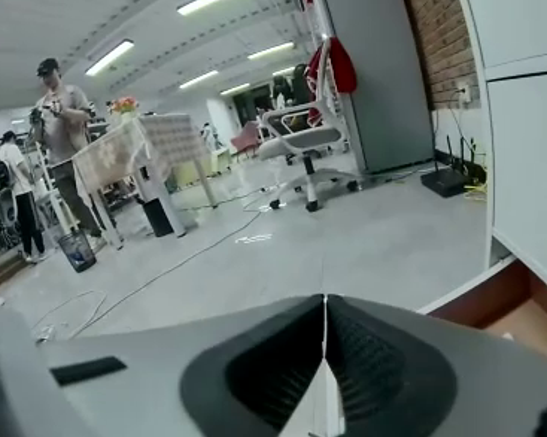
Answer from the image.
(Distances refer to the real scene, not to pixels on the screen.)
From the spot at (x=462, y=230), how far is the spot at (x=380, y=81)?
Looks like 1.036 meters.
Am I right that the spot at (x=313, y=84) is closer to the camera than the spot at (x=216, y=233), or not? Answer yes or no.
Yes.
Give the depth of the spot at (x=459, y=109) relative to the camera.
The camera is 0.825 meters from the spot at (x=459, y=109).
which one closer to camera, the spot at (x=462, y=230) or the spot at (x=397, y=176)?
Looks like the spot at (x=462, y=230).
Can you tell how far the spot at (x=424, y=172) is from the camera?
It's 1.123 meters away.
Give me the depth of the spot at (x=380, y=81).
Maybe 1.103 meters.
